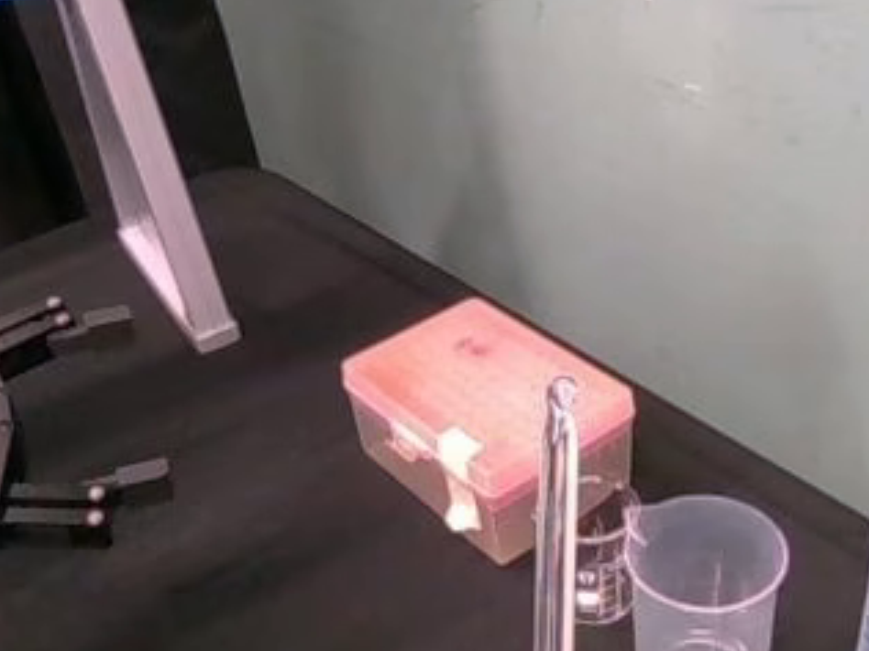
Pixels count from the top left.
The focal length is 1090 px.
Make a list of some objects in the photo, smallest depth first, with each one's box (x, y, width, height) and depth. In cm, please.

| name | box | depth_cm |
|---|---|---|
| small glass beaker | [575, 486, 63, 140] | 43.2 |
| pink plastic box | [341, 299, 294, 264] | 48.7 |

